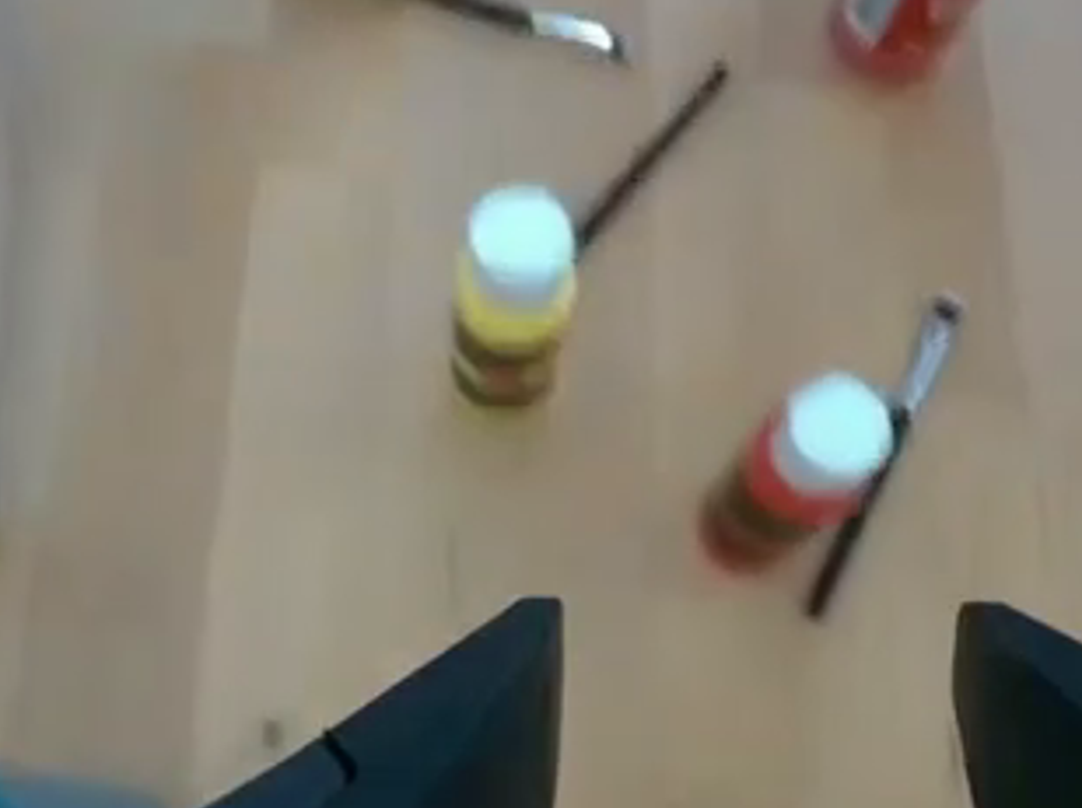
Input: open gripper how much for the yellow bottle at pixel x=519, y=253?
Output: 0.031 m
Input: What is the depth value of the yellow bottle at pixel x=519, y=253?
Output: 0.290 m
